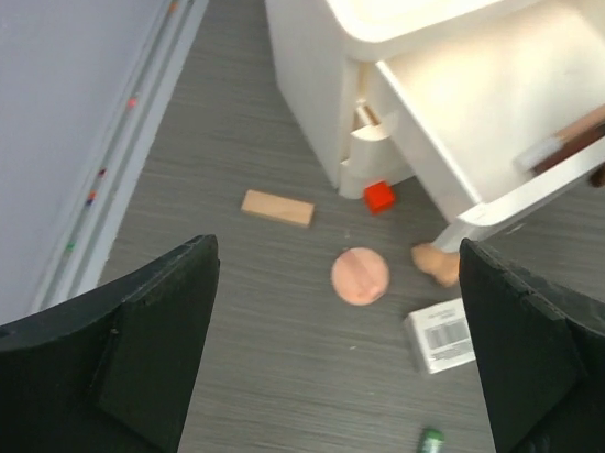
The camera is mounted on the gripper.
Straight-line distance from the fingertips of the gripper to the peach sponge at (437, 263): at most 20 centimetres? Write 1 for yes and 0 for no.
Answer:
0
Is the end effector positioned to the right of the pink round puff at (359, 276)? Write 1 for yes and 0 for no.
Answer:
0
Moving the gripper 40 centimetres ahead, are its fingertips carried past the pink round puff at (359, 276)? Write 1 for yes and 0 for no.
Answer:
1
